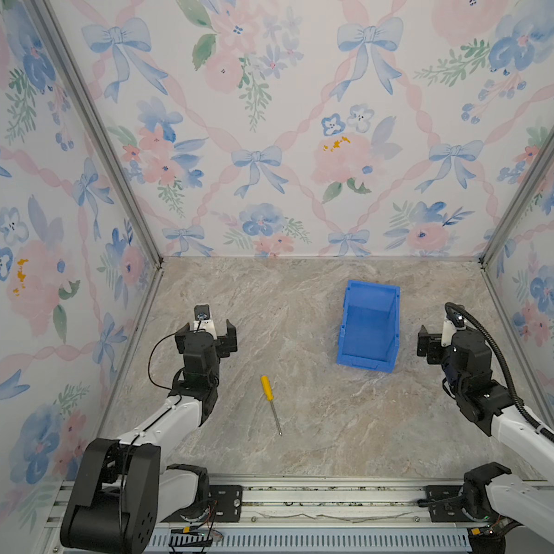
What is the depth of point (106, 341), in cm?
95.7
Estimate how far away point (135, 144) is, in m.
0.938
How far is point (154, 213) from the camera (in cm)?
111.6
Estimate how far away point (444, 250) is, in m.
1.240
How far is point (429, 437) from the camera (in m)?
0.849
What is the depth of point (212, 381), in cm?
71.2
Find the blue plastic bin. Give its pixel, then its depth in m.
(371, 318), 1.064 m
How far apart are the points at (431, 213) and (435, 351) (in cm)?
54.9
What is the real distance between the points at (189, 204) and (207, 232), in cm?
12.1
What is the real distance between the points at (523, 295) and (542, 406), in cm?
33.3
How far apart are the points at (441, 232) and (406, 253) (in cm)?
13.9
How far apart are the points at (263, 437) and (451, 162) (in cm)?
90.5
